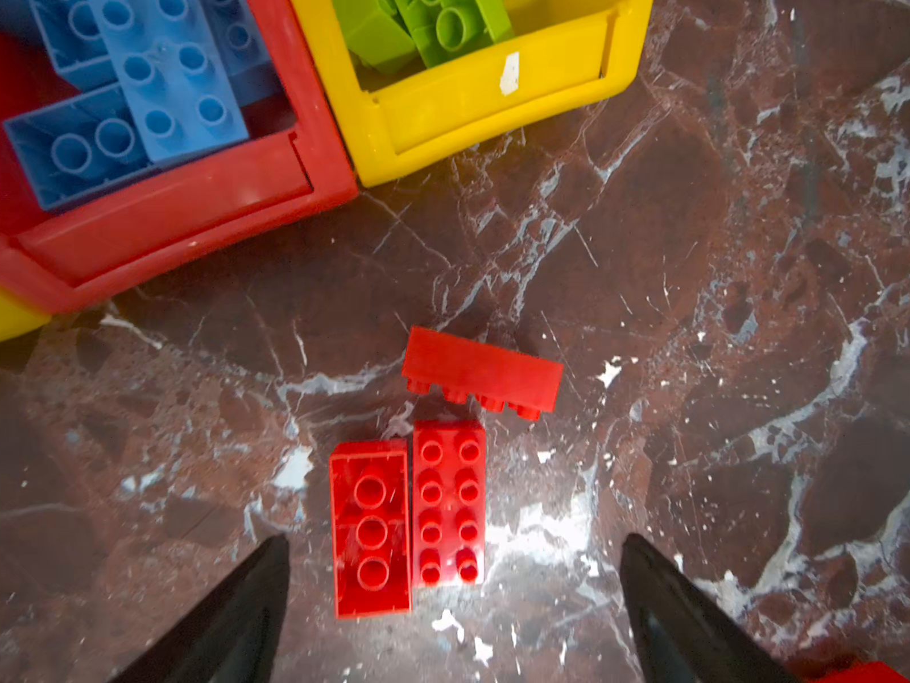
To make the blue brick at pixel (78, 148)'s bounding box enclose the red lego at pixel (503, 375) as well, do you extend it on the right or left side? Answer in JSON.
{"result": "right"}
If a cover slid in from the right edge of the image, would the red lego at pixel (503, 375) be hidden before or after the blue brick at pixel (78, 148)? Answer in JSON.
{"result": "before"}
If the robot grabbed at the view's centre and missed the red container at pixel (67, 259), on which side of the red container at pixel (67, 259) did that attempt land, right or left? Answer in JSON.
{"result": "right"}
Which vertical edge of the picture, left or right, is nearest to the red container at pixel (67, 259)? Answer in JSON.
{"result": "left"}
